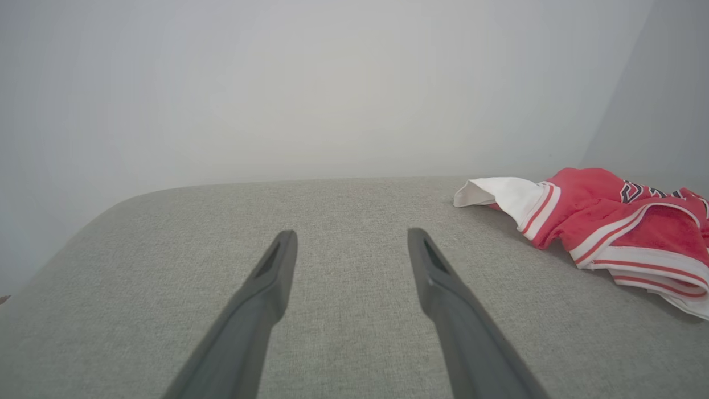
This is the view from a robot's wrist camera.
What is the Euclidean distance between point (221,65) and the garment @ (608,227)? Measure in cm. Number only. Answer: 56.3
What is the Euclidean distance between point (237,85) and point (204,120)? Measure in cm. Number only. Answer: 9.4
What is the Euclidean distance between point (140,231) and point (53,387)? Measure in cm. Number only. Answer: 18.3
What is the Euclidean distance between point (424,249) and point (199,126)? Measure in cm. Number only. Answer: 55.2
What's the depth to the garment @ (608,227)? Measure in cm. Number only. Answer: 24.7
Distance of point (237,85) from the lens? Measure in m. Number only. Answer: 0.487
